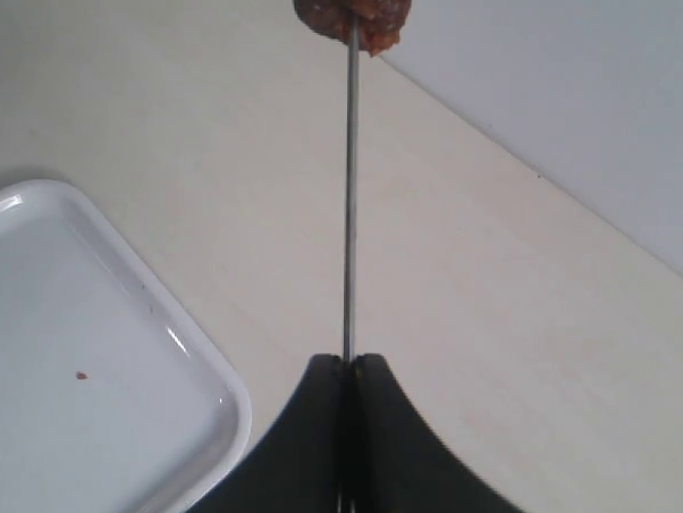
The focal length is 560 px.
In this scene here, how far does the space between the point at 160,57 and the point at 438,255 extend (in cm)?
23.8

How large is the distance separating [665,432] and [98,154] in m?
0.352

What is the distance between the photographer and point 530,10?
0.999 ft

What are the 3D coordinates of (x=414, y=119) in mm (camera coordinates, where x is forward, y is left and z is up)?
(384, -51, 95)

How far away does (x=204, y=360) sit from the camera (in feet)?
0.914

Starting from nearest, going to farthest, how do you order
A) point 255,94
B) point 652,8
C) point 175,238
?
point 652,8 → point 175,238 → point 255,94

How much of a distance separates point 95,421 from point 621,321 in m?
0.280

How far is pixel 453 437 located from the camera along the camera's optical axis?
27.9 centimetres

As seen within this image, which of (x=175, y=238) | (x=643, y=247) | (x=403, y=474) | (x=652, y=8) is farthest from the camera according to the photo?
(x=643, y=247)

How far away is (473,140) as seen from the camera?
37.9 cm

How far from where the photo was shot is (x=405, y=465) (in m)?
0.077

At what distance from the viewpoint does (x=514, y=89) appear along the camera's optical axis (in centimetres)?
34.5

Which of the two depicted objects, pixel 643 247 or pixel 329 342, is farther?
pixel 643 247

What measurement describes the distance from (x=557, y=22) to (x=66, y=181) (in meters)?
0.291

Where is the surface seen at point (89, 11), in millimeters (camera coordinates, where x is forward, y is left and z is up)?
(406, 183, 178)

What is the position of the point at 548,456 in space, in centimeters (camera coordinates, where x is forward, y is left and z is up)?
(27.8, -10.1, -9.8)

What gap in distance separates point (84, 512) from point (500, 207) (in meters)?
0.275

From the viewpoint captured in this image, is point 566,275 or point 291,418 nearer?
point 291,418

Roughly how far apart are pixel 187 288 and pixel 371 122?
0.551ft

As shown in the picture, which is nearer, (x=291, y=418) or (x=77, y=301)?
(x=291, y=418)

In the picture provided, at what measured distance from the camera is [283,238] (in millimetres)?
326

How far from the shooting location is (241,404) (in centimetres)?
26.7

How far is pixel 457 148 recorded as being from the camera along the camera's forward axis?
0.374 metres
